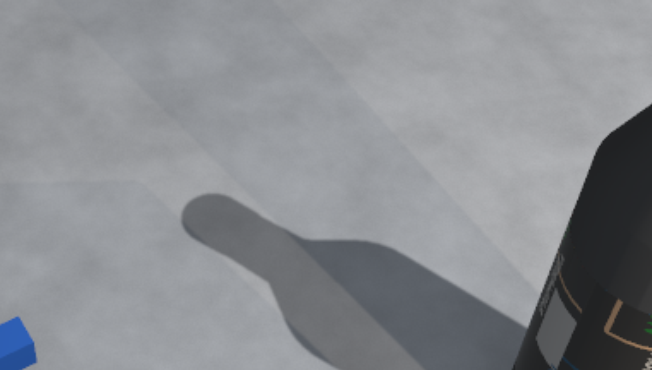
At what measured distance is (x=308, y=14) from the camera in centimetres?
79.7

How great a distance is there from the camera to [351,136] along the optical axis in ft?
2.38

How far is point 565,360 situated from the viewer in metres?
0.52

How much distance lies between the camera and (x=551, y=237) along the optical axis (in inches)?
27.01

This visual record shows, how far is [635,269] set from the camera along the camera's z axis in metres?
0.46

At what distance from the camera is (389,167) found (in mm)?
710
